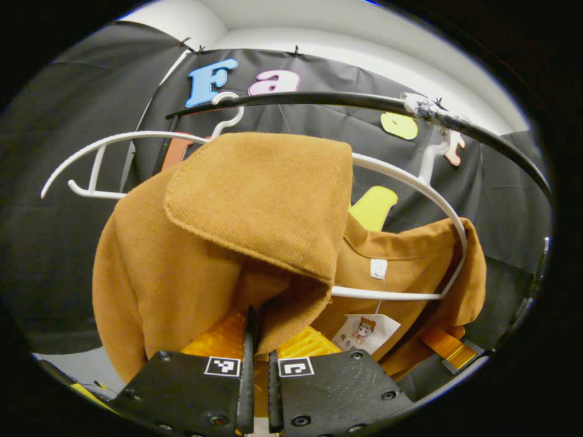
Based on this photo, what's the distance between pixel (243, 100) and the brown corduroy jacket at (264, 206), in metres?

0.194 metres or so.

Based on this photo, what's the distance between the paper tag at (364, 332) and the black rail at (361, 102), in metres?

0.202 metres or so.

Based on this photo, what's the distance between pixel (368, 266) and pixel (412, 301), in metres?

0.062 metres or so.

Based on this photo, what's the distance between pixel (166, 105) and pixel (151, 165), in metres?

0.329 metres or so.

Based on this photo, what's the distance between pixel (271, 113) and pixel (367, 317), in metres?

0.712 metres or so.

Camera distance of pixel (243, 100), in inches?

Close to 7.0 inches.

